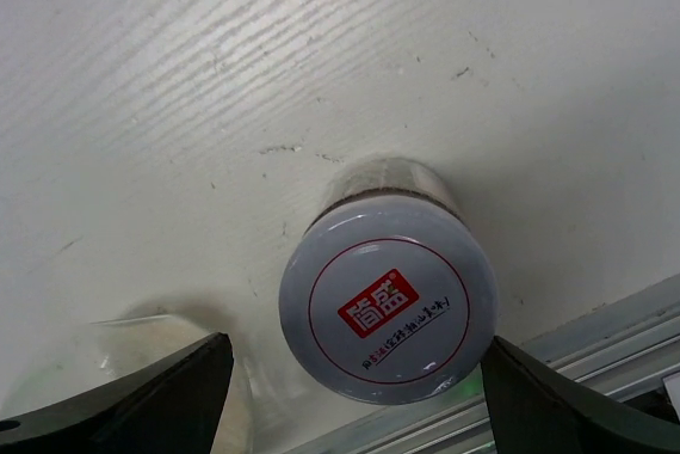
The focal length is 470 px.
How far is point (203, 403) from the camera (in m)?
0.12
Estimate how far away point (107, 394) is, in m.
0.09
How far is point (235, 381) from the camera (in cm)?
23.4
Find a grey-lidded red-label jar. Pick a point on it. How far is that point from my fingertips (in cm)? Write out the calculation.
Where the fingertips would meet: at (356, 346), depth ≈ 14.9 cm
Grey-lidded red-label jar: at (390, 292), depth ≈ 12.4 cm
Forward = object depth - fingertip depth = 12.4 - 14.9 = -2.5 cm
Right of the fingertips ≈ 1.0 cm
Down from the fingertips ≈ -1.7 cm
Distance = sqrt(forward^2 + right^2 + down^2) = sqrt((-2.5)^2 + 1.0^2 + (-1.7)^2) = 3.2 cm
